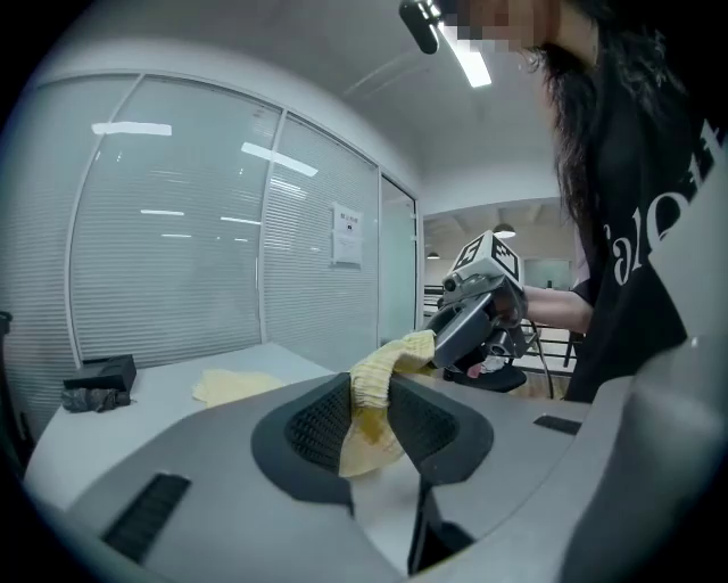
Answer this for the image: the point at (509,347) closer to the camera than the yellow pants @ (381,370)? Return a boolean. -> False
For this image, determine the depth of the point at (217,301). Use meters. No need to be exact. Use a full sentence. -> In camera coordinates, the point at (217,301) has a depth of 0.73 m.
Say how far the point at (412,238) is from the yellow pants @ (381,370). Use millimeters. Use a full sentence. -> The 3D distance between the point at (412,238) and the yellow pants @ (381,370) comes to 2467 mm.
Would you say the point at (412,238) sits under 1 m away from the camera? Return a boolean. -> False
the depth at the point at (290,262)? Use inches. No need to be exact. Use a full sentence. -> The distance between the lens and the point at (290,262) is 41 in.
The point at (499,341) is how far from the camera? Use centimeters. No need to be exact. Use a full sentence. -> The point at (499,341) appears at a camera distance of 17 cm.
